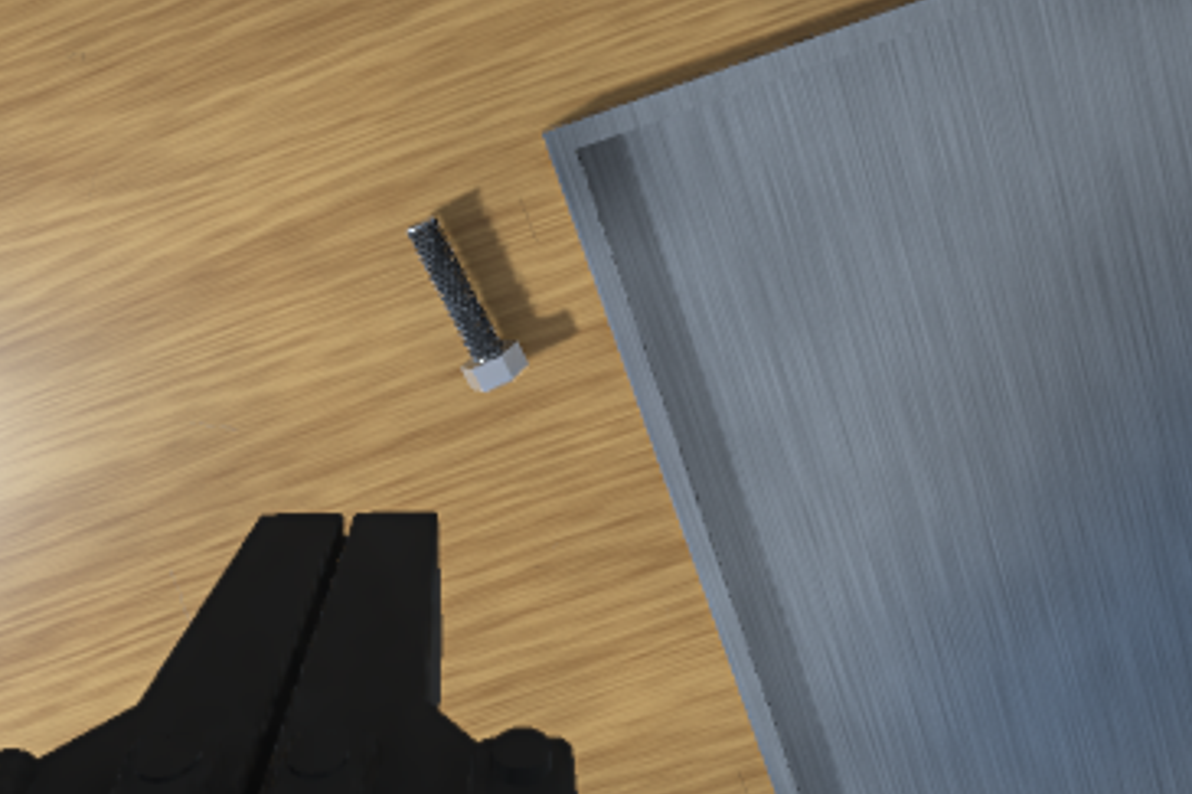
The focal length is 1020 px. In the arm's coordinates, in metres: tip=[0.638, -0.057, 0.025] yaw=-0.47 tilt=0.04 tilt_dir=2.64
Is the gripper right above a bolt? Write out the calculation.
Bolt: pixel (465, 312)
Spot straight below the gripper: (457, 312)
Offset right in the picture ≈ 0.002 m
Offset up in the picture ≈ 0.002 m
Picture right, in the arm's axes = (cos(yaw), sin(yaw)) = (cos(-0.47), sin(-0.47)) = (0.892, -0.453)
Picture up, in the arm's axes = (-sin(yaw), cos(yaw)) = (0.453, 0.892)
Move = offset right × picture right + offset up × picture up = 0.002 × (0.892, -0.453) + 0.002 × (0.453, 0.892) = (0.003, 0.001) m
Target = tip + move = (0.638, -0.057) + (0.003, 0.001) = (0.641, -0.056) m
Distance to move = √(0.003² + 0.001²) = 0.003 m
Lined up (within 0.02 m)? 0.003 < 0.02, so yes
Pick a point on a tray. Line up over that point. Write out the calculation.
Tray: pixel (1043, 403)
Spot straight below the gripper: (457, 312)
Offset right in the picture ≈ 0.133 m
Offset up in the picture ≈ -0.022 m
Picture right, in the arm's axes = (cos(yaw), sin(yaw)) = (cos(-0.47), sin(-0.47)) = (0.892, -0.453)
Picture up, in the arm's axes = (-sin(yaw), cos(yaw)) = (0.453, 0.892)
Move = offset right × picture right + offset up × picture up = 0.133 × (0.892, -0.453) + (-0.022) × (0.453, 0.892) = (0.109, -0.080) m
Target = tip + move = (0.638, -0.057) + (0.109, -0.080) = (0.747, -0.137) m
Distance to move = √(0.109² + (-0.080)²) = 0.135 m
Lined up before the move (within 0.02 m)? 0.135 ≥ 0.02, so no
